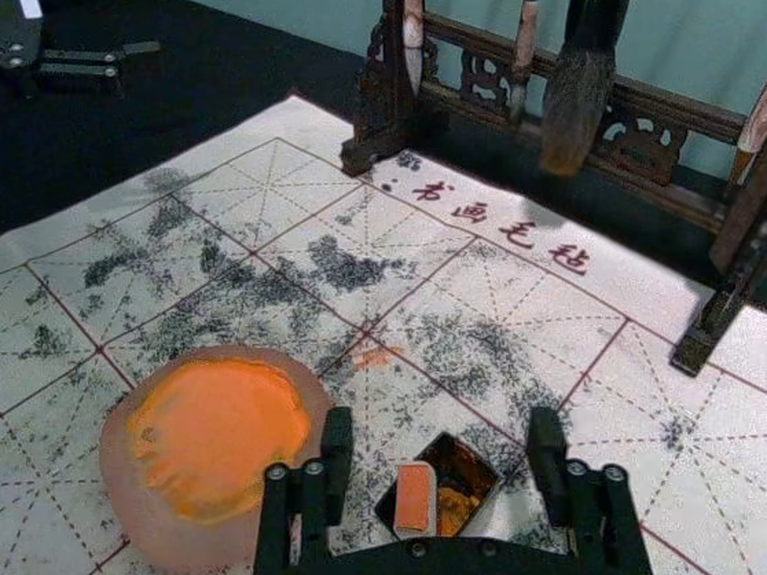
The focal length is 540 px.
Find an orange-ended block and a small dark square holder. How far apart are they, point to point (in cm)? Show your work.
Orange-ended block: at (415, 498), depth ≈ 15.2 cm
Small dark square holder: at (470, 471), depth ≈ 19.7 cm
Gap across the image ≈ 2.2 cm
Depth gap = 19.7 - 15.2 = 4.5 cm
Total distance = sqrt(gap across the image^2 + depth gap^2) = sqrt(2.2^2 + 4.5^2) = 5.0 cm
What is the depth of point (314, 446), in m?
0.222
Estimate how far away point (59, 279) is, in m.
0.319
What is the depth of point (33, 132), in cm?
44.6
